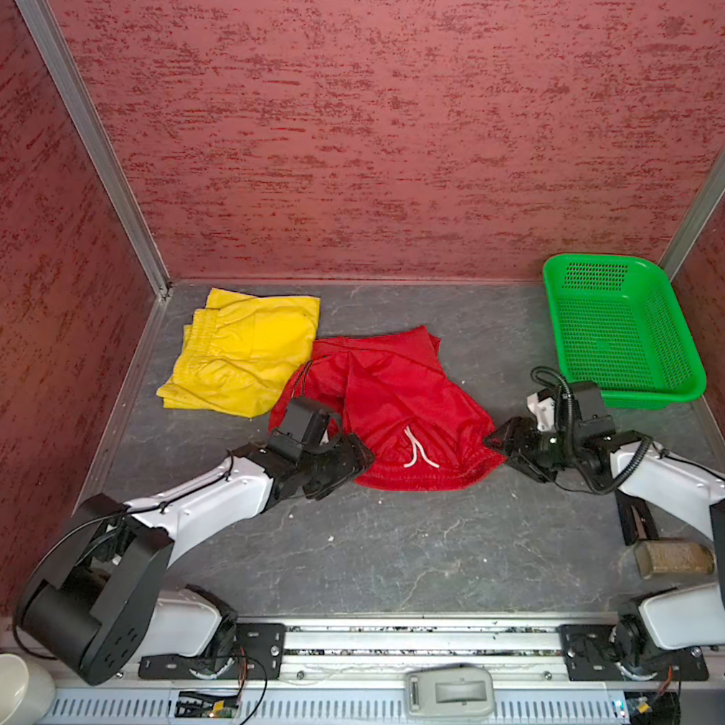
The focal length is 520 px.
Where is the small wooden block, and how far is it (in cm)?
(653, 557), 80.0 cm
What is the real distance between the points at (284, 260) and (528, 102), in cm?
62.8
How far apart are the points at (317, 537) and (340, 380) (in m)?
0.276
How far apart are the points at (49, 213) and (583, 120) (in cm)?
94.7
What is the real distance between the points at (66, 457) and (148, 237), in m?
0.502
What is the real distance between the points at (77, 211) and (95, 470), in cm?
48.3
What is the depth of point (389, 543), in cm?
85.8
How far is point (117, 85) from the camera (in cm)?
91.1
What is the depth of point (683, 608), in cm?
58.4
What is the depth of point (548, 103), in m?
0.929
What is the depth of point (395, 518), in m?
0.883
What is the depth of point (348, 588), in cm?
81.3
